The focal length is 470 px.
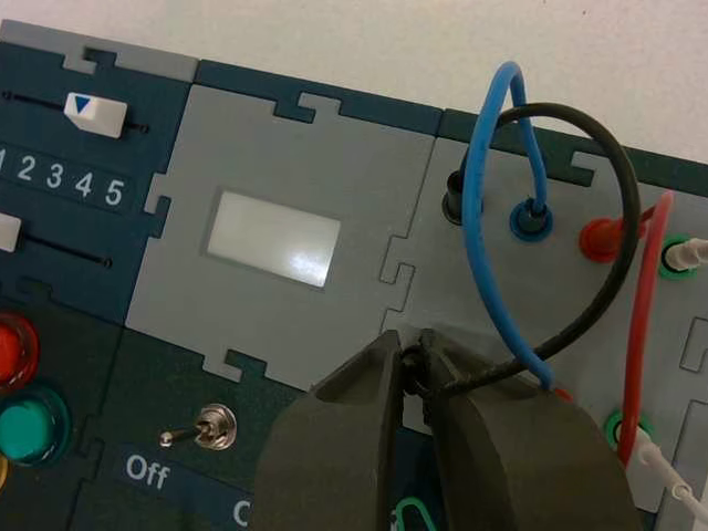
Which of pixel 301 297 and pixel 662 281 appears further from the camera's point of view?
pixel 301 297

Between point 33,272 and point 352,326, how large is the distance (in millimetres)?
137

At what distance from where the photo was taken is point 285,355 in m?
0.172

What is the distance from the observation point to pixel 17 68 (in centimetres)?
20.9

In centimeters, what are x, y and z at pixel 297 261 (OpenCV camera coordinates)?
(-2.0, -0.1, 17.3)

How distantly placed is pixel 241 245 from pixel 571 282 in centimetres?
11.7

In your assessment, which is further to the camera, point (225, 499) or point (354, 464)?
point (225, 499)

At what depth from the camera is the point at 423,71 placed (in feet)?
0.824

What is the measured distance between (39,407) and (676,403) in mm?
228

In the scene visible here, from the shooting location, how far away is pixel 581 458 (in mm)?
69

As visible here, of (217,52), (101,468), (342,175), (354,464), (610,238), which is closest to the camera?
(354,464)

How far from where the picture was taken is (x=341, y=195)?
17.0 centimetres

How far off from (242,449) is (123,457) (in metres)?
0.051

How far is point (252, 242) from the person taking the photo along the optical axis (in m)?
0.178

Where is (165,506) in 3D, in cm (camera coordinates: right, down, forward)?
(-7.1, 9.1, 18.2)

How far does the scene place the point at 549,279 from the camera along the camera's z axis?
149 millimetres

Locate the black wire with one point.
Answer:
(627,188)

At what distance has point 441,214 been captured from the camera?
0.160 metres
